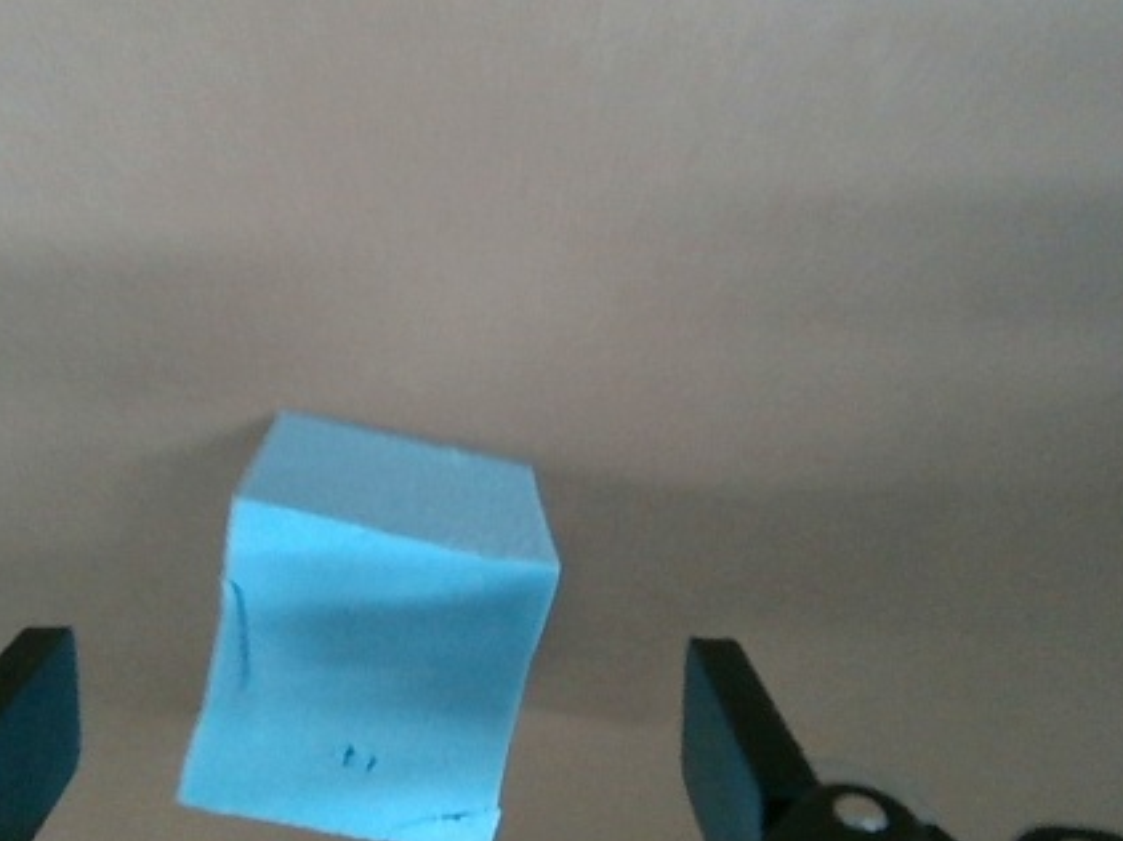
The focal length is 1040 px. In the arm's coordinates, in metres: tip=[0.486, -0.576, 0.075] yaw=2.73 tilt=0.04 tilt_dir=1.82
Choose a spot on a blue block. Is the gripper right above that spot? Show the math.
Blue block: at (379, 645)
Spot straight below the gripper: (385, 661)
Offset right in the picture ≈ 0.000 m
Offset up in the picture ≈ 0.003 m
Picture right, in the arm's axes = (cos(yaw), sin(yaw)) = (cos(2.73), sin(2.73)) = (-0.916, 0.400)
Picture up, in the arm's axes = (-sin(yaw), cos(yaw)) = (-0.400, -0.916)
Move = offset right × picture right + offset up × picture up = 0.000 × (-0.916, 0.400) + 0.003 × (-0.400, -0.916) = (-0.001, -0.003) m
Goal = tip + move = (0.486, -0.576) + (-0.001, -0.003) = (0.485, -0.579) m
Length of the move = √((-0.001)² + (-0.003)²) = 0.003 m
Lined up (within 0.02 m)? 0.003 < 0.02, so yes
